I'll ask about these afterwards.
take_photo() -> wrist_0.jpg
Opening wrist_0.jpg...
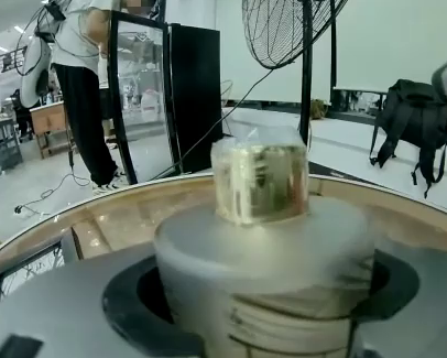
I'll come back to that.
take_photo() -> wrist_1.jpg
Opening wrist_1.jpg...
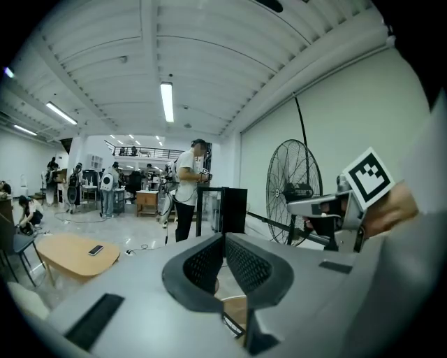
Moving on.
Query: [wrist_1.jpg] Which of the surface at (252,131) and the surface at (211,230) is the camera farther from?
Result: It's the surface at (252,131).
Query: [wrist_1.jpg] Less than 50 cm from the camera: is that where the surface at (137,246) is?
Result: No.
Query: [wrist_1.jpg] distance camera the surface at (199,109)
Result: It's roughly 239.7 cm from the lens.
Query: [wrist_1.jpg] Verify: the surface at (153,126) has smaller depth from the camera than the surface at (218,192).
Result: No.
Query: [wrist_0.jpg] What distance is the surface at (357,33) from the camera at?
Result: About 60.5 cm.
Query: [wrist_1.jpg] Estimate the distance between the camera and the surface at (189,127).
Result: Around 259.7 cm.
